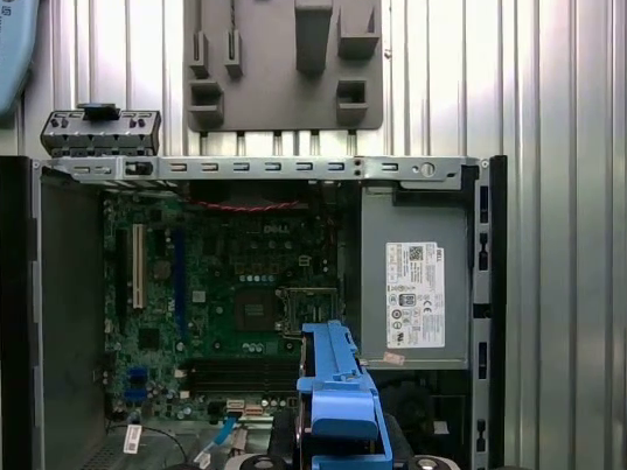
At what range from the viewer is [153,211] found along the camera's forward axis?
477mm

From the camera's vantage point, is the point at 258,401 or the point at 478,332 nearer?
the point at 478,332

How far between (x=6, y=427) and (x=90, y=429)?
0.138 meters

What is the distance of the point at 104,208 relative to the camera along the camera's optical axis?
18.75 inches

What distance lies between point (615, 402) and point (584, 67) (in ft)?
1.216

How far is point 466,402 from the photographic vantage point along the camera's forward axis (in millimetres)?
333

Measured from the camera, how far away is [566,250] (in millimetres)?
504

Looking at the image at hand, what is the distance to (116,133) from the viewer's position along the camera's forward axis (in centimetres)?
36.3

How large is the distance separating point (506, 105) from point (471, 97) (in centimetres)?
3.9

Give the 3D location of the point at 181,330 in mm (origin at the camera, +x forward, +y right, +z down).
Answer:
(473, -137, 99)

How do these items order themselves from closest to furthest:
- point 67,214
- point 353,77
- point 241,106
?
point 67,214
point 353,77
point 241,106

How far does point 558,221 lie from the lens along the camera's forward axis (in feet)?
1.656

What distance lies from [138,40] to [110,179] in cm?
25.4

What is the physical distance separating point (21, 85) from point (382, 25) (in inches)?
15.27

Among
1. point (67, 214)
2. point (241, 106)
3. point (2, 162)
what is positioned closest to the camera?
point (2, 162)

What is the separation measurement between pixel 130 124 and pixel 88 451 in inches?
12.39

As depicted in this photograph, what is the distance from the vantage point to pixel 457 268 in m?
0.338

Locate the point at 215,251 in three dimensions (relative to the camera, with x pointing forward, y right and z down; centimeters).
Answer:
(47.6, -10.1, 1.7)

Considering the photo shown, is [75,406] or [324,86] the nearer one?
[75,406]

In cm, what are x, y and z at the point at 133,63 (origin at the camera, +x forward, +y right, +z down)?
(50.3, -19.5, -18.6)

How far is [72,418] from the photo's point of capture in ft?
1.335

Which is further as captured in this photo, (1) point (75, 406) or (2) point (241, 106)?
(2) point (241, 106)

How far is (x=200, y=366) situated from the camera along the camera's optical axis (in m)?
0.470
